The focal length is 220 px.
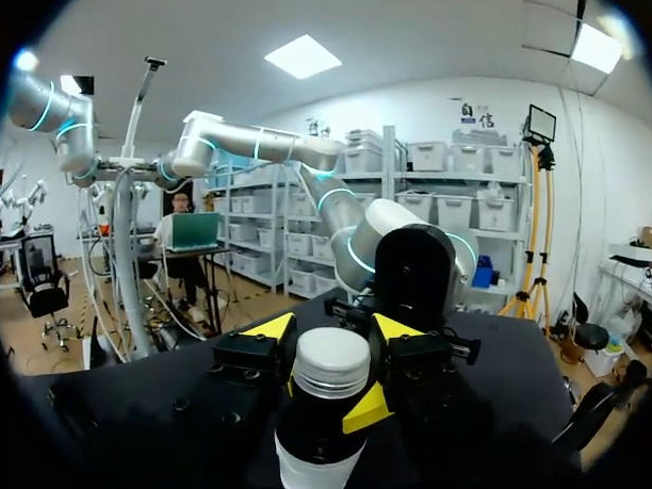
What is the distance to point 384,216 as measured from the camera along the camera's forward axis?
1.126ft

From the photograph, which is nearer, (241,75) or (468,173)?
(468,173)

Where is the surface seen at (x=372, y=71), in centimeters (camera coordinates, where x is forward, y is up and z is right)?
(186.6, 186.6, 48.2)

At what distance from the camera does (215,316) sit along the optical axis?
140.6 cm

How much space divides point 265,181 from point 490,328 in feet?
8.90

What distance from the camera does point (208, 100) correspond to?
2.50 meters

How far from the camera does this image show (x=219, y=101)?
2601 millimetres

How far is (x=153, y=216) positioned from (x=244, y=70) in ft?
12.37

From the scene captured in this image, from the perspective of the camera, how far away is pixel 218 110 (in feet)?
9.46

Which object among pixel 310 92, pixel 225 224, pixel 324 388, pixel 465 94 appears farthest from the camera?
pixel 225 224

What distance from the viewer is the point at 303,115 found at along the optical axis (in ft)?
9.37

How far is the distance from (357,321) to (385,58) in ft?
7.89

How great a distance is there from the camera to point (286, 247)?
95.55 inches

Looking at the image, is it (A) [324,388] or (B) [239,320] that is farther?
(B) [239,320]

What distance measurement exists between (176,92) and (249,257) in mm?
2647

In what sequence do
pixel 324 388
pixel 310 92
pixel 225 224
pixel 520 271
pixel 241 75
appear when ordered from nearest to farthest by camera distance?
pixel 324 388 → pixel 520 271 → pixel 241 75 → pixel 310 92 → pixel 225 224

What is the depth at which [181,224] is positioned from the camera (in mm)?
1170

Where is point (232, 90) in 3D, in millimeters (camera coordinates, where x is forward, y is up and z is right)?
(2308, 2060, -1286)

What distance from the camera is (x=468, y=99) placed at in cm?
158.5

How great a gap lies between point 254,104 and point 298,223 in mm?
2004

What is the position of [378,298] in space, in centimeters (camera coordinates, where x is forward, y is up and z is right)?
(19.9, -5.0, 4.8)

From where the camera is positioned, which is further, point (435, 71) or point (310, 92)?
point (310, 92)

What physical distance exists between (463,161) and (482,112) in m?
0.84
